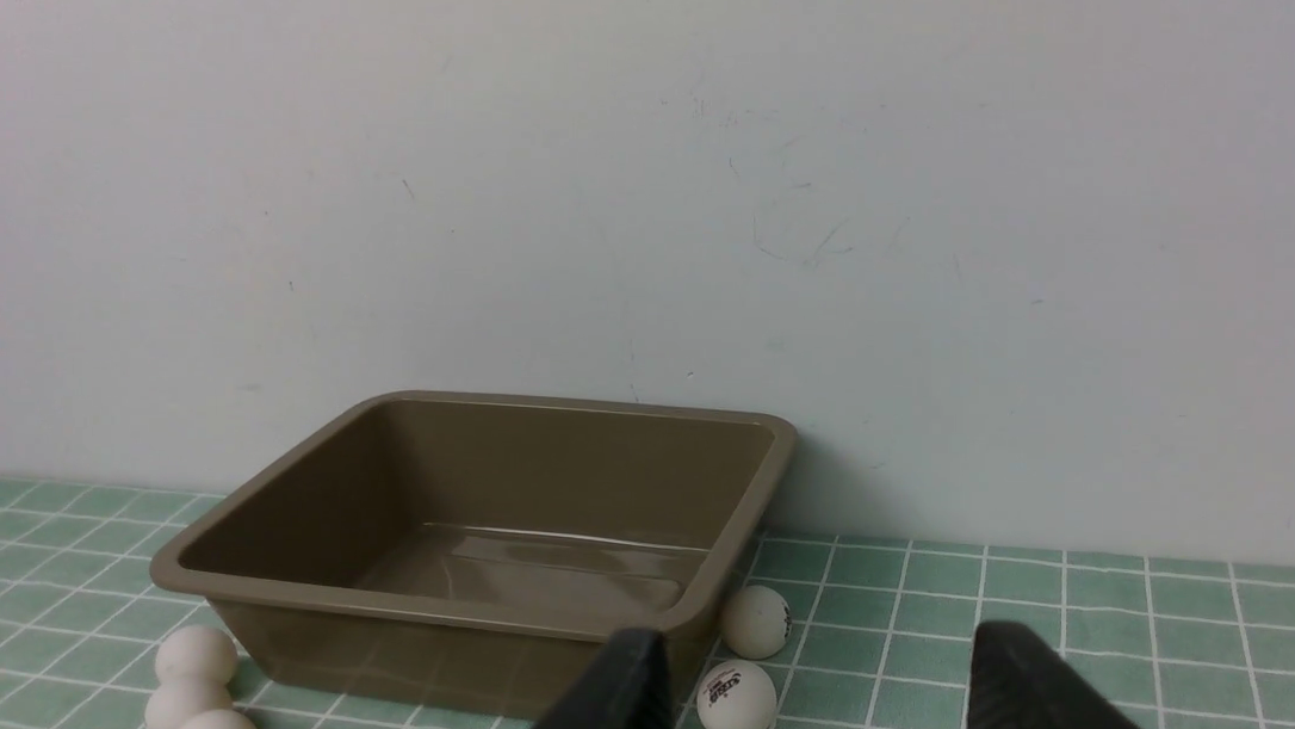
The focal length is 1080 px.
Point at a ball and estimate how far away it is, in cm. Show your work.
Location: (736, 699)
Opposite edges: (700, 720), (773, 683)
Span in pixels = √((773 - 700)² + (720 - 683)²) = 82 px
True span ≈ 4.1 cm
Depth = focal length · true span / span in pixels = 1080 · 4.1 / 82 = 54.0 cm
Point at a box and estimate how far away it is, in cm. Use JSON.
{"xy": [414, 606], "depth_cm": 52.6}
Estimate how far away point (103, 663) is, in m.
0.656
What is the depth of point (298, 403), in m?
0.789
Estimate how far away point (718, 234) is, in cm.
65.0
